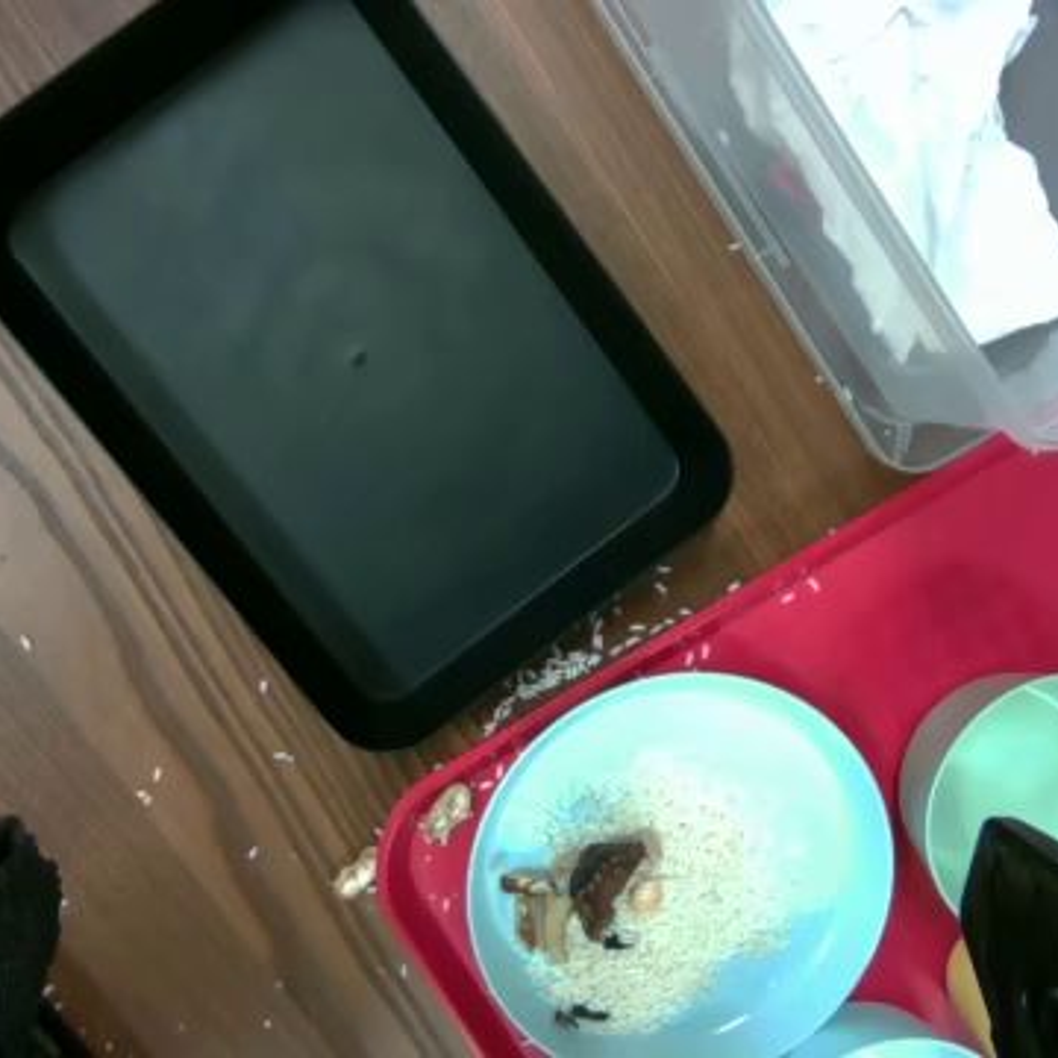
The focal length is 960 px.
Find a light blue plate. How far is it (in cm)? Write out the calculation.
Position in the image: (727, 721)
Edge pixels: (471, 865), (891, 865)
Size in the image = 891 - 471 = 420 px
Actual size ≈ 18.6 cm
Distance from the camera = focal length * actual size / size in the image = 960 * 18.6 / 420 = 42.5 cm
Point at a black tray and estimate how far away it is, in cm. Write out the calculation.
Position in the image: (251, 224)
Edge pixels: (137, 484), (539, 183)
Size in the image = sqrt((539 - 137)^2 + (484 - 183)^2) = 502 px
Actual size ≈ 20.8 cm
Distance from the camera = focal length * actual size / size in the image = 960 * 20.8 / 502 = 39.8 cm
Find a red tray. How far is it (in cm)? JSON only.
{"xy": [1047, 562], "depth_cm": 43.2}
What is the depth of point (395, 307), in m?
0.396
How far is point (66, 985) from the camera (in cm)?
41.0
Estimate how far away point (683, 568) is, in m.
0.417
